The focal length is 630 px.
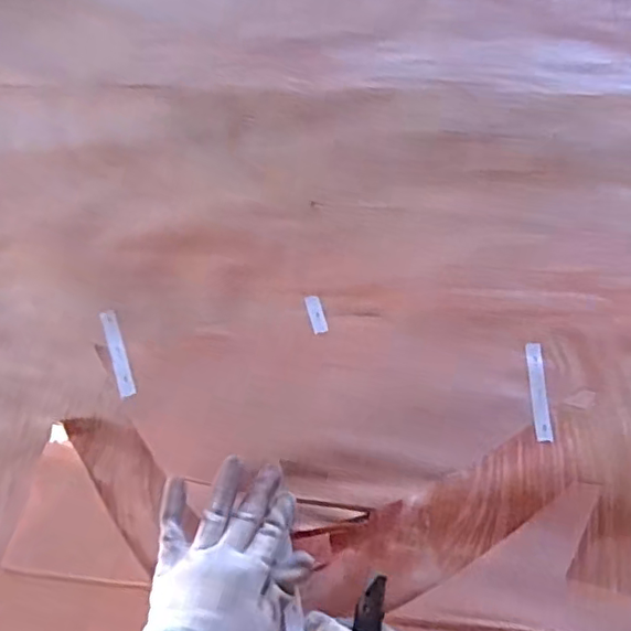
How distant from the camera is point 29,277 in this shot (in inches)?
24.20

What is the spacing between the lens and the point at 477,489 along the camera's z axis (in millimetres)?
510

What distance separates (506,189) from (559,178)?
62 mm

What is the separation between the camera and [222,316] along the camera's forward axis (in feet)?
1.981

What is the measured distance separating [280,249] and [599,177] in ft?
1.152

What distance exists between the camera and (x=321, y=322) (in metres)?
0.594

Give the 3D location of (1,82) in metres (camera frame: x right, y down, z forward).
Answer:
(-0.382, -0.284, 0.769)

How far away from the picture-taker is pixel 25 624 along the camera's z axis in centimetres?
46.4

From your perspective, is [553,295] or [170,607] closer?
[170,607]

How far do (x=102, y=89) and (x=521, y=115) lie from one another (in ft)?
1.624

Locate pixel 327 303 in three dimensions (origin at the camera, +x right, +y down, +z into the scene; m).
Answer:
(0.011, -0.011, 0.606)

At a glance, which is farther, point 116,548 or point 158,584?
point 116,548

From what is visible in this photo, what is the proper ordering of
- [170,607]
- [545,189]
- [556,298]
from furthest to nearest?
[545,189], [556,298], [170,607]

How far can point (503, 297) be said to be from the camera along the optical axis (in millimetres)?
596

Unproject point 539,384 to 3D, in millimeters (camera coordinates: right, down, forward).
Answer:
(198, 61, 558)

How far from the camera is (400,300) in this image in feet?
1.947

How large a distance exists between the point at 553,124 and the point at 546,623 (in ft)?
1.705

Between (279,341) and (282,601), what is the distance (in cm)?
22.9

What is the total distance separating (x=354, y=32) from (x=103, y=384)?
1.765 feet

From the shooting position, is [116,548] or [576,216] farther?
[576,216]

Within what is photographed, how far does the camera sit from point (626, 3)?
32.05 inches

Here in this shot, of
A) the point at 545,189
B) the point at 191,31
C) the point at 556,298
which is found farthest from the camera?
the point at 191,31

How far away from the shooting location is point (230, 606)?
42.4 cm
